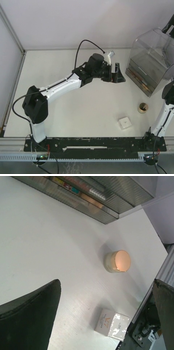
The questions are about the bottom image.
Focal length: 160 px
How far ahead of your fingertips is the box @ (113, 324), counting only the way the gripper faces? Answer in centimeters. 3.8 cm
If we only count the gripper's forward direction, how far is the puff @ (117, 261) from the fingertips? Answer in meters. 0.167 m
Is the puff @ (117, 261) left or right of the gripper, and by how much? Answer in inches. 1.0 in right
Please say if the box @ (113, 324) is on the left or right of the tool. right
